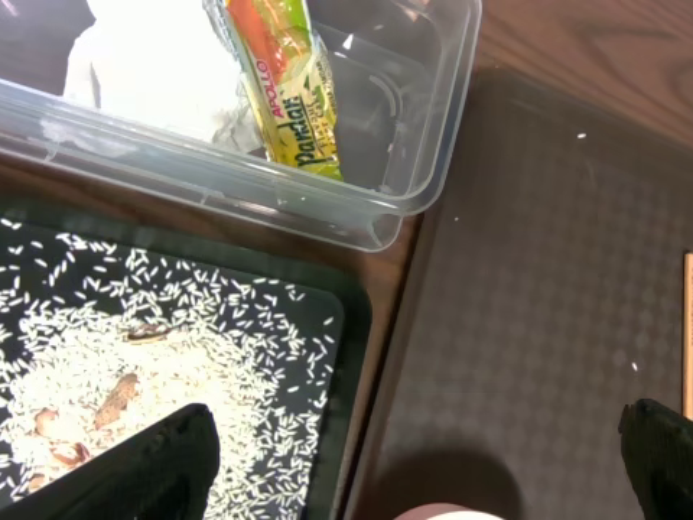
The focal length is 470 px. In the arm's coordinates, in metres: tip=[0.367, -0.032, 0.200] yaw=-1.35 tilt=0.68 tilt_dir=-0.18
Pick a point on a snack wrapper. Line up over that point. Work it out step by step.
Snack wrapper: pixel (283, 51)
Going straight down, the gripper lands at: (314, 365)
Gap right in the image ~ -0.029 m
Gap up in the image ~ 0.177 m
Image right, in the arm's axes = (cos(yaw), sin(yaw)) = (cos(-1.35), sin(-1.35)) = (0.219, -0.976)
Image up, in the arm's axes = (-sin(yaw), cos(yaw)) = (0.976, 0.219)
Move = gap right * image right + gap up * image up = -0.029 * (0.219, -0.976) + 0.177 * (0.976, 0.219) = (0.166, 0.067) m
New position = tip + move = (0.367, -0.032) + (0.166, 0.067) = (0.533, 0.035) m
Distance to move = sqrt(0.166**2 + 0.067**2) = 0.179 m
Lined up to begin with (within 0.02 m)? 0.179 >= 0.02, so no
